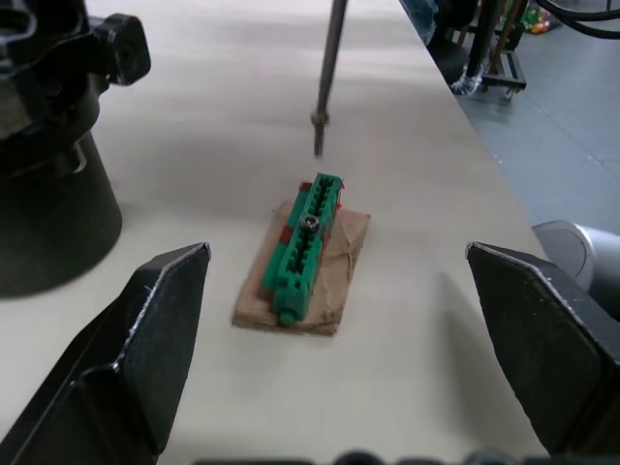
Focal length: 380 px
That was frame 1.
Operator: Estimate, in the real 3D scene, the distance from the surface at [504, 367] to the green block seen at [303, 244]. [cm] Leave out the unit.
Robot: 5.8
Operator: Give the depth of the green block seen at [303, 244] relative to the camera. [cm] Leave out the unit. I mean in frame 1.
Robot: 10.9
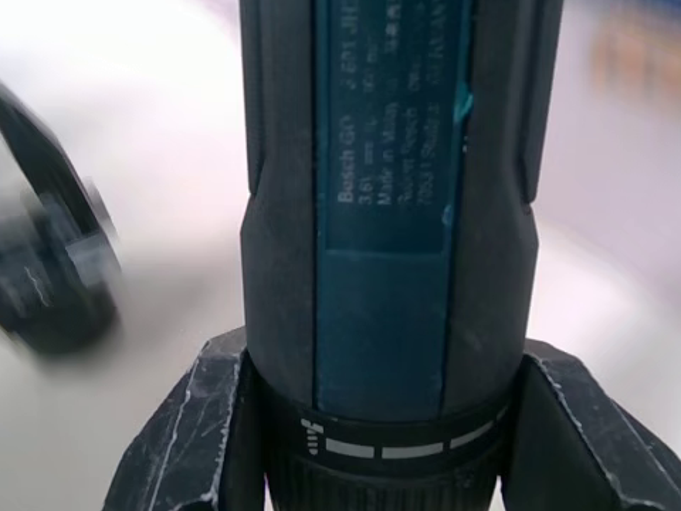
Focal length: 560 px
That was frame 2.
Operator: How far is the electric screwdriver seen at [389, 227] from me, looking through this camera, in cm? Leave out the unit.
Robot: 6.0
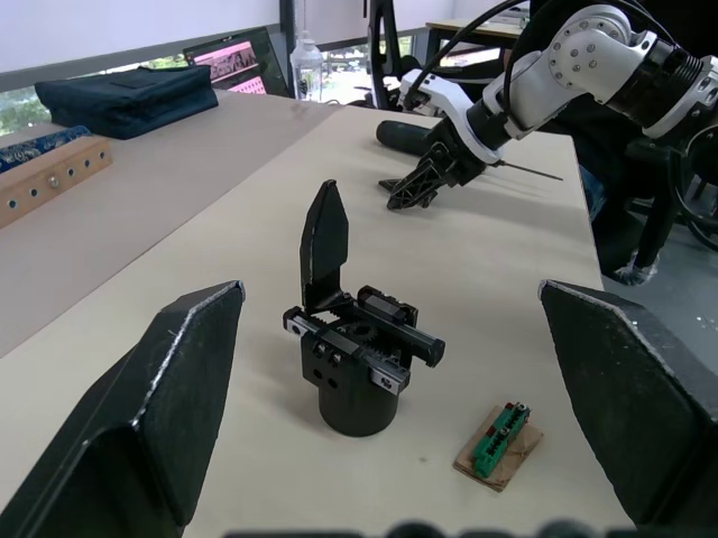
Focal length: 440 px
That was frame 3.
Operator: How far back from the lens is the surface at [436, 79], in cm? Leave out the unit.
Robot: 43.6
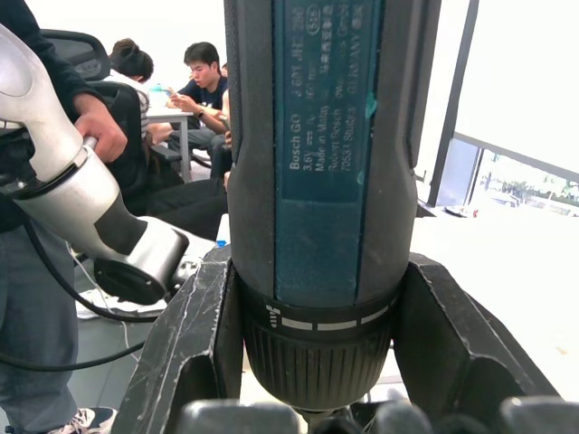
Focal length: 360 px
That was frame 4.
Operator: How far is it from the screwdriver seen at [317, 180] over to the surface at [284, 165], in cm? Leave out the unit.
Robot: 0.6
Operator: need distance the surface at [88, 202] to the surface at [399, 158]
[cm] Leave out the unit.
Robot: 26.4
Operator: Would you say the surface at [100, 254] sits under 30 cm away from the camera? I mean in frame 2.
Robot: yes
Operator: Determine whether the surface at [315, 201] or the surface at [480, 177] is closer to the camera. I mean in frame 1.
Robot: surface at [315, 201]
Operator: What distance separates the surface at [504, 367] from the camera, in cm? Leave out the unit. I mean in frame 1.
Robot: 8.3
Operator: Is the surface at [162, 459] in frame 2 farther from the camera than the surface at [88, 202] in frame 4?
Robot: no
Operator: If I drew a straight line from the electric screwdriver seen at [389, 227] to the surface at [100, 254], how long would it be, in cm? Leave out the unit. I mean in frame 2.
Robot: 22.1
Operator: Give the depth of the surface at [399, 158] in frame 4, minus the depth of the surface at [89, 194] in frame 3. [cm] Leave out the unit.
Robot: -42.3
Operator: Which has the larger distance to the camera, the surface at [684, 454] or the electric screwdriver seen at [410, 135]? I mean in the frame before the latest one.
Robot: electric screwdriver seen at [410, 135]
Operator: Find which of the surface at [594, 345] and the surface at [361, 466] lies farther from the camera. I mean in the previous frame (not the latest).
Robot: surface at [361, 466]
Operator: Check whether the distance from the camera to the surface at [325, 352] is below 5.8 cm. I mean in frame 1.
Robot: no
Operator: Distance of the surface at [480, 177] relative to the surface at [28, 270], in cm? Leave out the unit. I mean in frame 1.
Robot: 15.6
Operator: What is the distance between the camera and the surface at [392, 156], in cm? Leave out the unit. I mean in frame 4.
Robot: 6.0
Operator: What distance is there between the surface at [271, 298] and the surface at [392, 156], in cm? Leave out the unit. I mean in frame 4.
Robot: 3.5
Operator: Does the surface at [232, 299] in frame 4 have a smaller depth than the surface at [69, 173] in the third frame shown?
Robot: yes
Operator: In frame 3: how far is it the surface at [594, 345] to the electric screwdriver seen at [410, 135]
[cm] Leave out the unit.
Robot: 54.7
